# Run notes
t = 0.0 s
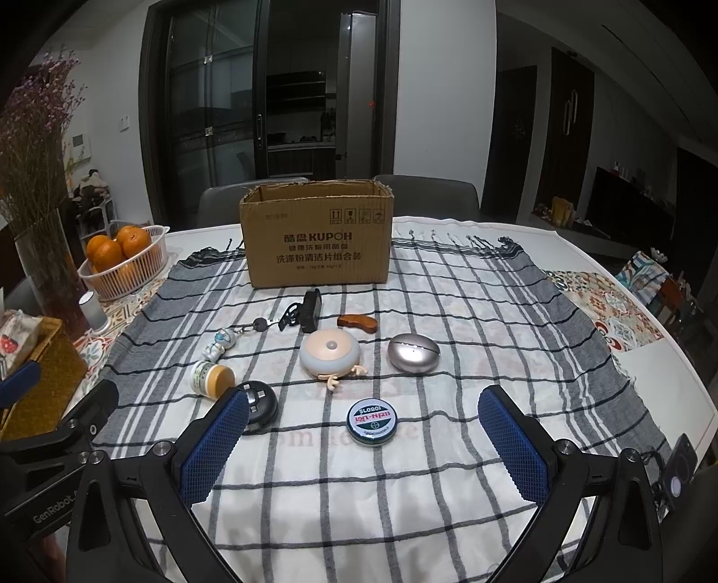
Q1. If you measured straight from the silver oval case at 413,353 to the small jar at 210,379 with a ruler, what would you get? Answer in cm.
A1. 23 centimeters

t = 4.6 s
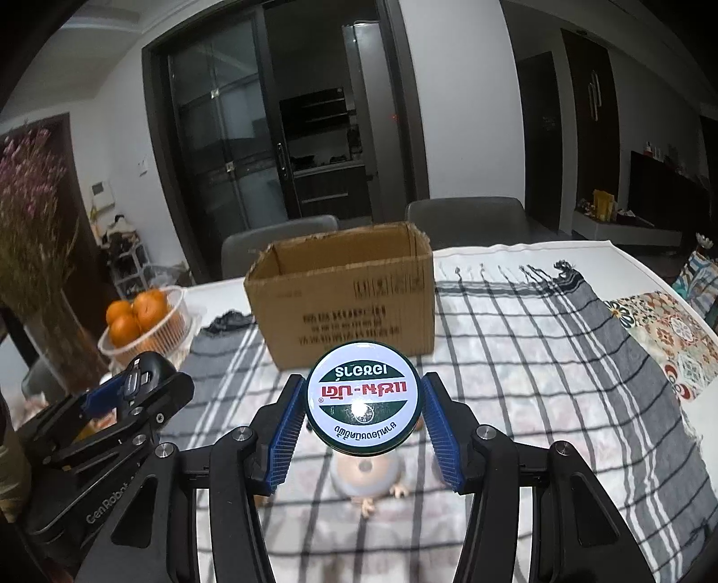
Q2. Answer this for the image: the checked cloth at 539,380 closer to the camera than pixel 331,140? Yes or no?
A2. yes

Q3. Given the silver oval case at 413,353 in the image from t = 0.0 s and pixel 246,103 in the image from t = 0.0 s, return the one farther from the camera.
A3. It would be pixel 246,103 in the image from t = 0.0 s.

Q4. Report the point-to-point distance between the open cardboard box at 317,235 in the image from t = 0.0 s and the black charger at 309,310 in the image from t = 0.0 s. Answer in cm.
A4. They're about 12 centimeters apart.

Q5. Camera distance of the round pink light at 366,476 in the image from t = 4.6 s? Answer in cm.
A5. Close to 22 centimeters.

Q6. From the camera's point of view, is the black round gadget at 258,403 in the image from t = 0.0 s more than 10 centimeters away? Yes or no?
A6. yes

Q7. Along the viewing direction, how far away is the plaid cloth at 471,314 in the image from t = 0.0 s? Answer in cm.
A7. 41 centimeters.

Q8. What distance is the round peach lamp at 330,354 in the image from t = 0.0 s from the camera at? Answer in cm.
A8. 30 centimeters, roughly.

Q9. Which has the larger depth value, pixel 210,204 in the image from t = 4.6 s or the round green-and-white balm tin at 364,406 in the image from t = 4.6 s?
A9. Pixel 210,204 in the image from t = 4.6 s, I'd say.

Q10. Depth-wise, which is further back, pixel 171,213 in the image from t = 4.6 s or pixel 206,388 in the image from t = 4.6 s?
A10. It's pixel 171,213 in the image from t = 4.6 s.

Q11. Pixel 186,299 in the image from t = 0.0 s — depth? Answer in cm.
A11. The camera is 42 centimeters from pixel 186,299 in the image from t = 0.0 s.

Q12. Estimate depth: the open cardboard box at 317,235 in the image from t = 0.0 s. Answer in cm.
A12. I'd say 40 centimeters.

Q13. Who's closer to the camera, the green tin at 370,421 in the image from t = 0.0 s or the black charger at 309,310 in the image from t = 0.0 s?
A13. The green tin is closer to the camera.

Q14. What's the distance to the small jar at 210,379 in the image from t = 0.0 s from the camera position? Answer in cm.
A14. 25 centimeters from the camera.

